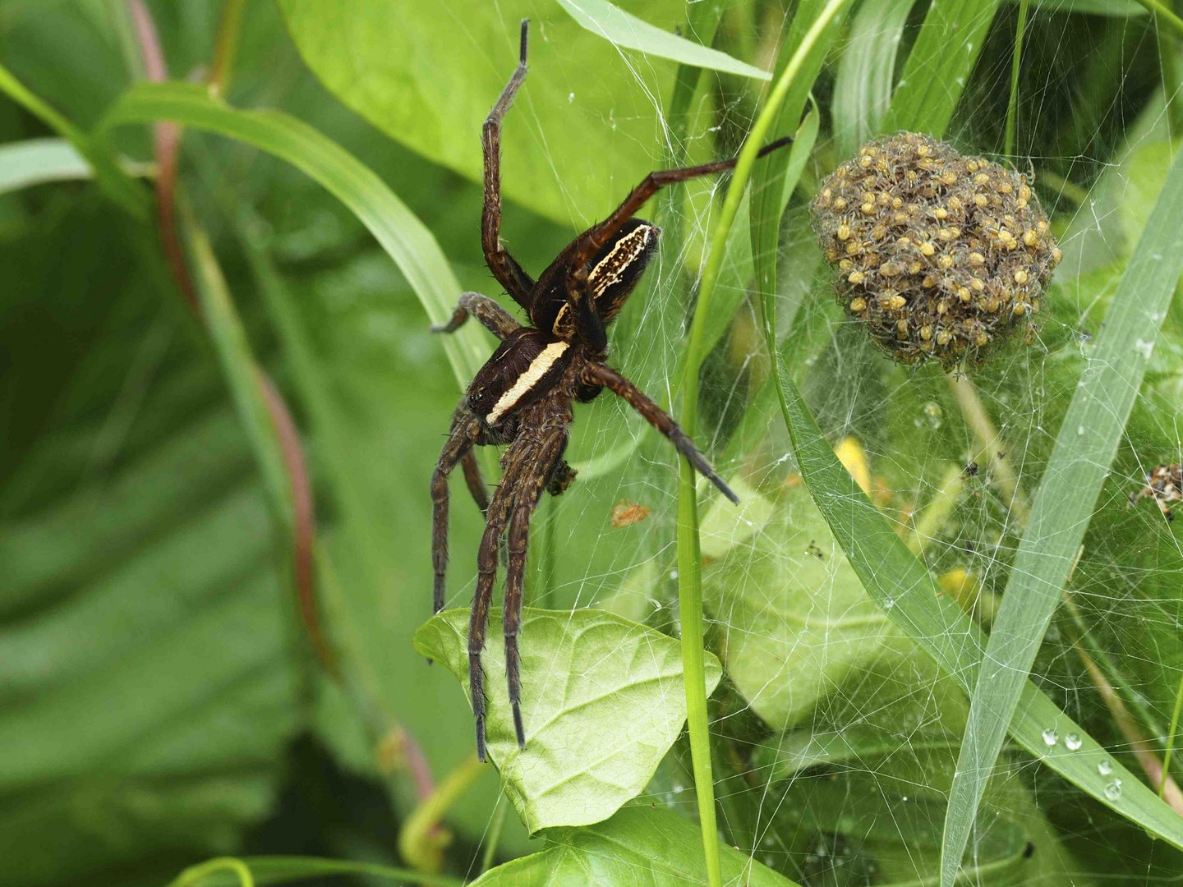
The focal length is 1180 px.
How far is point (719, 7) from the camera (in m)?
0.094
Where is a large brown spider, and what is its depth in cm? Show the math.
Position in the image: (545, 382)
Opposite edges: (479, 755), (527, 21)
Size in pixels = √((527 − 479)² + (755 − 21)²) = 736 px
Physical size ≈ 6.8 cm
Depth = focal length × physical size / size in pixels = 1180 × 6.8 / 736 = 10.9 cm
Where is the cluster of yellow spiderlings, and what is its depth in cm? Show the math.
Position in the image: (933, 249)
Opposite edges: (832, 172), (1028, 317)
Size in pixels = √((1028 − 832)² + (317 − 172)²) = 244 px
Physical size ≈ 1.8 cm
Depth = focal length × physical size / size in pixels = 1180 × 1.8 / 244 = 8.7 cm
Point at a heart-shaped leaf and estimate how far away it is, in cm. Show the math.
Position in the image: (574, 709)
Opposite edges: (420, 628), (664, 754)
Size in pixels = √((664 − 420)² + (754 − 628)²) = 275 px
Physical size ≈ 2.0 cm
Depth = focal length × physical size / size in pixels = 1180 × 2.0 / 275 = 8.6 cm
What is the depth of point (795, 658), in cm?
9.2
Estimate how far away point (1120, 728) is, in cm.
9.1
